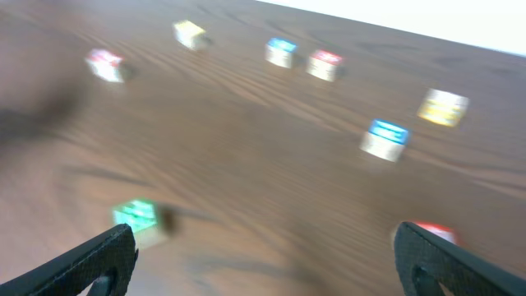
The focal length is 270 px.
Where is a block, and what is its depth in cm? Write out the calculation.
Location: (386, 138)
Opposite edges: (378, 157), (392, 123)
Apparent size = sqrt((392 - 378)**2 + (157 - 123)**2) = 37 px
True size ~ 4.2 cm
Distance = focal length * true size / apparent size = 270 * 4.2 / 37 = 30.6 cm
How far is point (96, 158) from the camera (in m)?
0.322
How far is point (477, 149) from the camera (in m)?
0.324
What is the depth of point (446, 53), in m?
0.472
